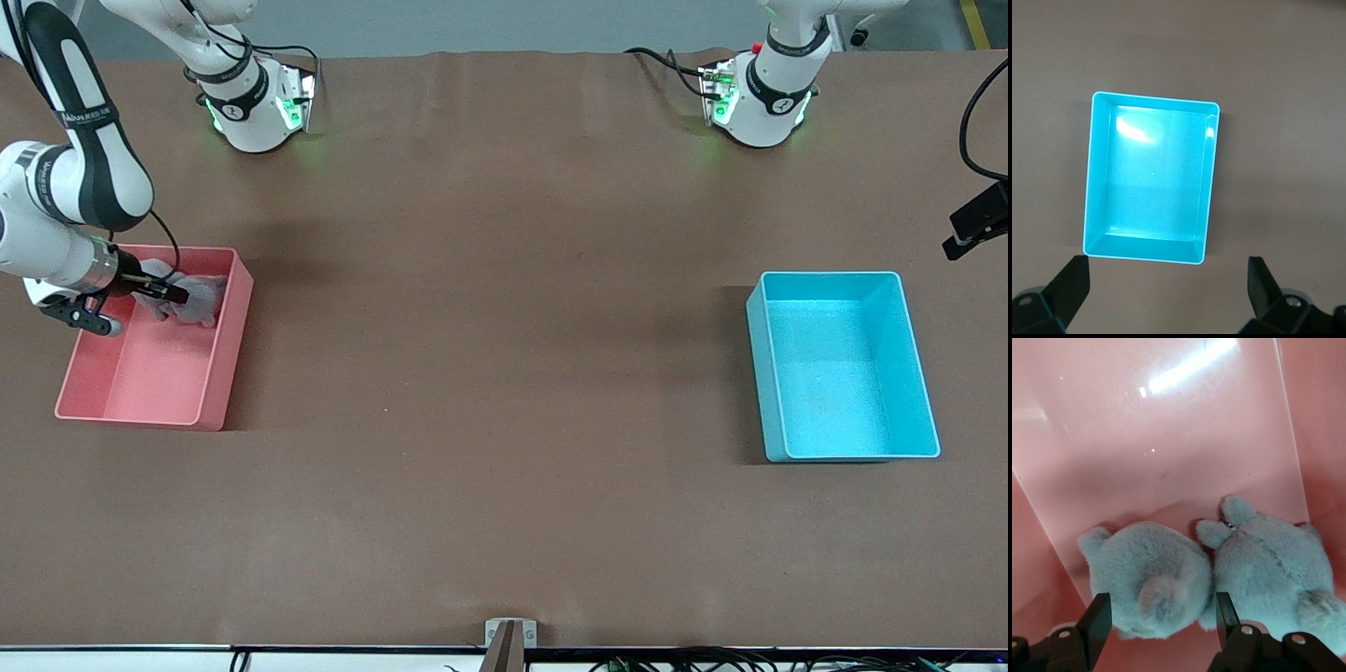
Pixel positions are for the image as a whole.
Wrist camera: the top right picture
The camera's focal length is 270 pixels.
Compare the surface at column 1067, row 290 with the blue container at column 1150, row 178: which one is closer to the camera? the surface at column 1067, row 290
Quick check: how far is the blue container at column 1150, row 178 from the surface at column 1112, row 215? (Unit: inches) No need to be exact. 5in
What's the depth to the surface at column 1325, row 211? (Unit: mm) 636mm
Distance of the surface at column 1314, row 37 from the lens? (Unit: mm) 605mm
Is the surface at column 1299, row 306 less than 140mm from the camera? yes
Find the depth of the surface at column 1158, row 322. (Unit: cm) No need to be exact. 65cm
